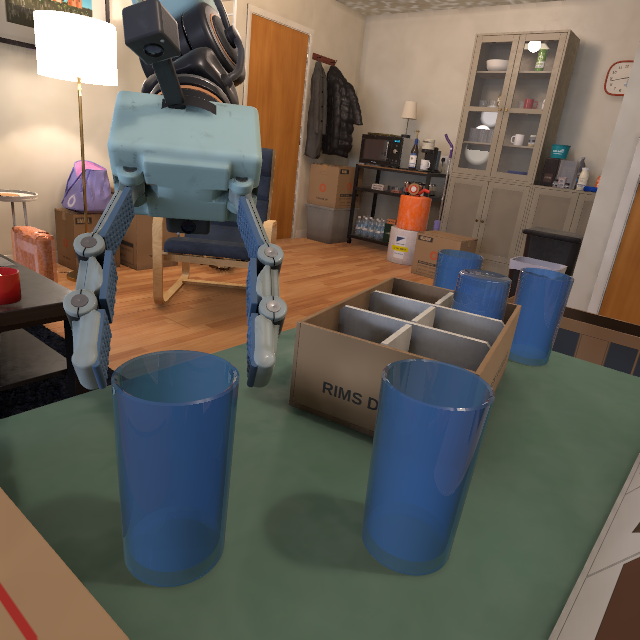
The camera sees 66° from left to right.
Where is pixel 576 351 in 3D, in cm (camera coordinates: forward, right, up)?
(130.2, 68.2, -8.4)

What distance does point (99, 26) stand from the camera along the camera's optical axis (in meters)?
2.738

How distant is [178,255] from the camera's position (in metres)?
2.849

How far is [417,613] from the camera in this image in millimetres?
245

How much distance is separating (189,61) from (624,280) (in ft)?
9.601

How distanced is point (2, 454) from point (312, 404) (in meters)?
0.224

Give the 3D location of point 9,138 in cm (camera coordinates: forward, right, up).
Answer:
(314.1, -199.1, 116.4)

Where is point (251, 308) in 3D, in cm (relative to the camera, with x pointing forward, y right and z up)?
(27.6, -3.9, 0.6)

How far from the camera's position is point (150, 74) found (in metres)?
0.394

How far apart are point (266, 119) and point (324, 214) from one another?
1159 millimetres

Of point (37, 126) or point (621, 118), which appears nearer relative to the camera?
point (621, 118)

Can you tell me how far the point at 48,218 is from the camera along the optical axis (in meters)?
3.464

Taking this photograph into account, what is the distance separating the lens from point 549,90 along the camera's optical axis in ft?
13.668

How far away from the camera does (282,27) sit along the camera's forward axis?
15.086 ft

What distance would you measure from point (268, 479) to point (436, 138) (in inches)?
215.33

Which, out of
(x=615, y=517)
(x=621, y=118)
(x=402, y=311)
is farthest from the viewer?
(x=621, y=118)

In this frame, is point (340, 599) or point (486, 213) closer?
point (340, 599)

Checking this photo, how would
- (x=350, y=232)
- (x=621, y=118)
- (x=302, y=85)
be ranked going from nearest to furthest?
(x=621, y=118) → (x=302, y=85) → (x=350, y=232)

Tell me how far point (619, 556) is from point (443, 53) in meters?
5.661

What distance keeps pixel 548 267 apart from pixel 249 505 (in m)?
3.141

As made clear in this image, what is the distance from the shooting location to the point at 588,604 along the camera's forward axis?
0.235m

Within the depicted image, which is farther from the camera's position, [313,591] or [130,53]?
[130,53]

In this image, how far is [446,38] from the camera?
16.308 feet
